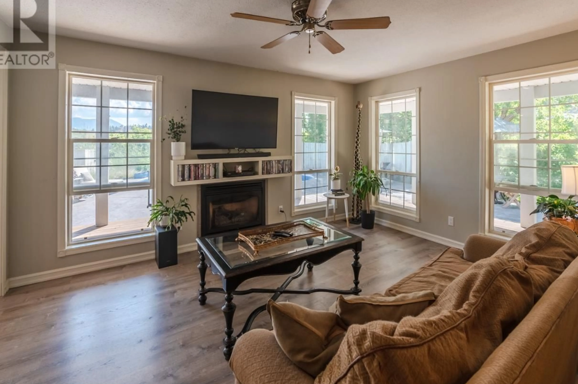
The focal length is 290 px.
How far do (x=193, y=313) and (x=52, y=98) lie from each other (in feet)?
9.06

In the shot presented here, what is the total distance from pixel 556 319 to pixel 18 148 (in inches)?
170

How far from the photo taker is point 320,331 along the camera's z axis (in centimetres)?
101

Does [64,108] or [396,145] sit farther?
[396,145]

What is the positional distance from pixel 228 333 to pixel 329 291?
1108 millimetres

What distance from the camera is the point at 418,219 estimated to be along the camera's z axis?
4.70 m

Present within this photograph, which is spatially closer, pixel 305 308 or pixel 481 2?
pixel 305 308

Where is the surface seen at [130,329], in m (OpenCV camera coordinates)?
(-1.26, 1.09, 2.33)

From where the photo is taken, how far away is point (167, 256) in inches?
139

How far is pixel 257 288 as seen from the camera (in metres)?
2.94

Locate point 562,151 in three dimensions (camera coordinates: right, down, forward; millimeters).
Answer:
(3081, -452, 3236)

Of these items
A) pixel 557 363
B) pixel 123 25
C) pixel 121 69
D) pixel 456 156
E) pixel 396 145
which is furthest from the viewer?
pixel 396 145

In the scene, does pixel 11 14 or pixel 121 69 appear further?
pixel 121 69

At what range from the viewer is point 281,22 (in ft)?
7.52

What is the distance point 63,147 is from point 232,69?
2.34 metres

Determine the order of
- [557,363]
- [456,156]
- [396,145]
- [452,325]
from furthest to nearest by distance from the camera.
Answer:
[396,145]
[456,156]
[557,363]
[452,325]

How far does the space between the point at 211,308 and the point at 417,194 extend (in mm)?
3632

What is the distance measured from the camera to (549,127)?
131 inches

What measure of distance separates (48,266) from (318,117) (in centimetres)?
440

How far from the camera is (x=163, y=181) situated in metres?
3.83

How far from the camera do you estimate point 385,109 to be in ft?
17.2

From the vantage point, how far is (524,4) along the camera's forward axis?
8.14ft

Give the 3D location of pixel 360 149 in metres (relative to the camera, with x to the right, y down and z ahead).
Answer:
(1.39, -0.83, 5.65)
